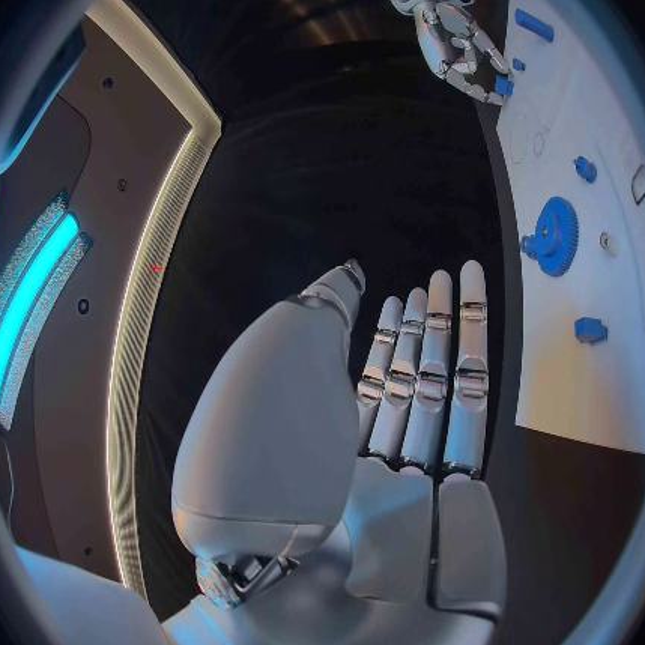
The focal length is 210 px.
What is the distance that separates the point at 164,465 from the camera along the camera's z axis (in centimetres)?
71.6

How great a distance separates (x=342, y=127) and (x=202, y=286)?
2.887ft

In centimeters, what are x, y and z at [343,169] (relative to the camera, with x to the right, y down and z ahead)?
(7.9, -47.4, 71.0)

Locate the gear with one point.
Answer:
(554, 235)

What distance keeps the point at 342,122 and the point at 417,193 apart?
1.722ft

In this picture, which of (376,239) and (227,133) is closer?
(376,239)

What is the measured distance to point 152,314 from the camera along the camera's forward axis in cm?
104.5

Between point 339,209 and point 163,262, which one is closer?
point 339,209

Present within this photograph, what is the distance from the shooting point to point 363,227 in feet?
2.02

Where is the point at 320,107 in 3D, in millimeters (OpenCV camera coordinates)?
(-11, -952, 906)

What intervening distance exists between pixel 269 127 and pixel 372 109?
2.069 ft

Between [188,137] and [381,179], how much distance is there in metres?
1.64

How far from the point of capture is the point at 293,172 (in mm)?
810

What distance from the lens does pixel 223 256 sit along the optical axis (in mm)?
859

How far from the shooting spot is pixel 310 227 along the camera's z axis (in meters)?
0.69

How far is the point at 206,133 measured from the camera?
1.31m

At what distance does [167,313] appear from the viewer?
3.160 feet
